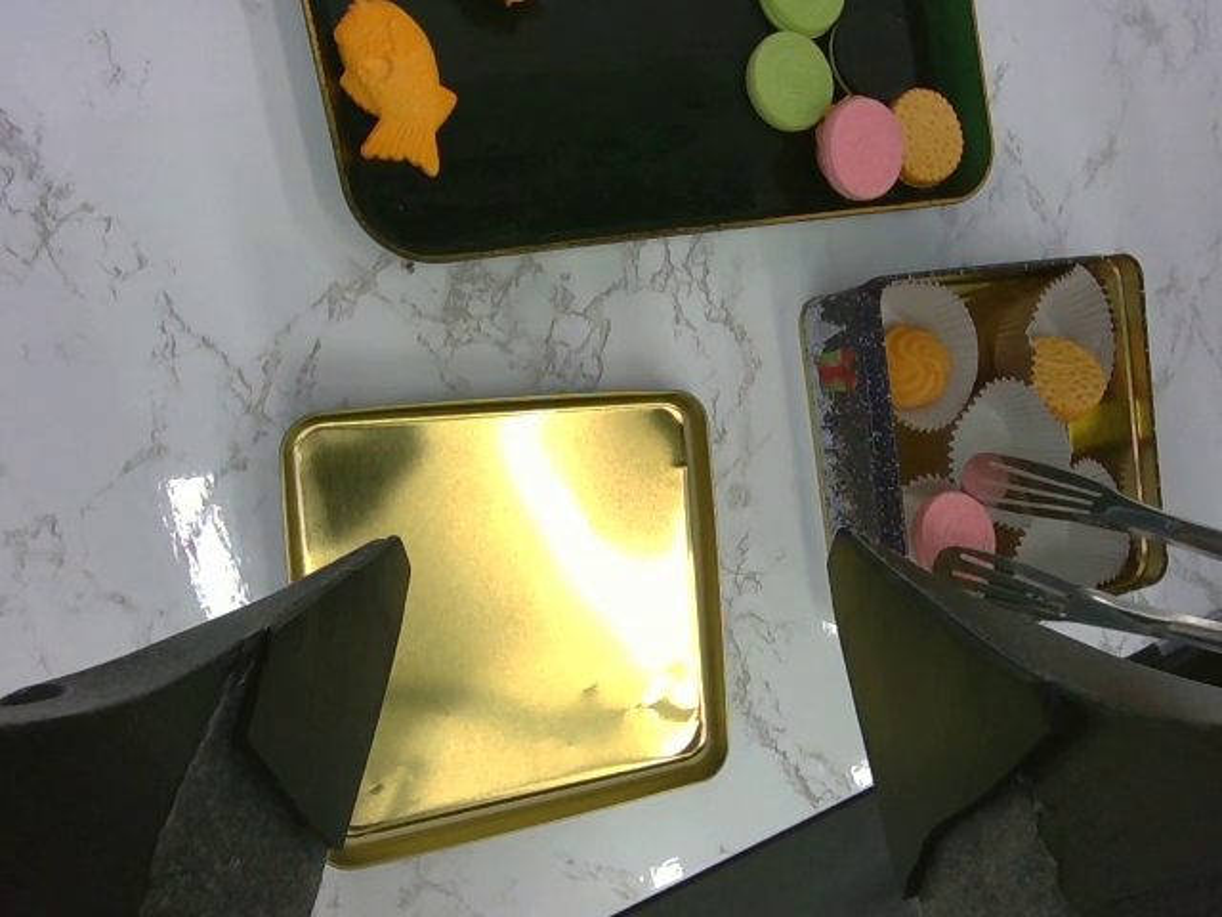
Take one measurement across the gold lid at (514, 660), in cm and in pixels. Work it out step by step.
Physical size: about 17.6 cm
Edge pixels: (487, 399), (532, 825)
Size in pixels = sqrt((532 - 487)^2 + (825 - 399)^2) = 428 px
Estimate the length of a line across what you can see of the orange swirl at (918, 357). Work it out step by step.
Physical size: about 3.8 cm
Edge pixels: (915, 328), (924, 405)
Size in pixels = sqrt((924 - 915)^2 + (405 - 328)^2) = 78 px
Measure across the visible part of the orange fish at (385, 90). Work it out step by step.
Physical size: about 3.4 cm
Edge pixels: (355, 100), (440, 74)
Size in pixels = sqrt((440 - 355)^2 + (100 - 74)^2) = 89 px
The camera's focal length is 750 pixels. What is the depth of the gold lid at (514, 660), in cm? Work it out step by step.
Distance = focal length * physical size / size in pixels = 750 * 17.6 / 428 = 30.8 cm
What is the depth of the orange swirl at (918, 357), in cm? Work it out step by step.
Distance = focal length * physical size / size in pixels = 750 * 3.8 / 78 = 36.5 cm
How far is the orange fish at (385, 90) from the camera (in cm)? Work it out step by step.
Distance = focal length * physical size / size in pixels = 750 * 3.4 / 89 = 28.7 cm
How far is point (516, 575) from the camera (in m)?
0.312
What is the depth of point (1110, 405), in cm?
39.3
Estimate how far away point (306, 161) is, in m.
0.281
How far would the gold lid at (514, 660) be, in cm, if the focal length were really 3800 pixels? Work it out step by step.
Distance = focal length * physical size / size in pixels = 3800 * 17.6 / 428 = 156.3 cm
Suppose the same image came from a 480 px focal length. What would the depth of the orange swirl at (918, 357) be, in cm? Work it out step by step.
Distance = focal length * physical size / size in pixels = 480 * 3.8 / 78 = 23.4 cm
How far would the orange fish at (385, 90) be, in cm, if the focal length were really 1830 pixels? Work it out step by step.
Distance = focal length * physical size / size in pixels = 1830 * 3.4 / 89 = 69.9 cm
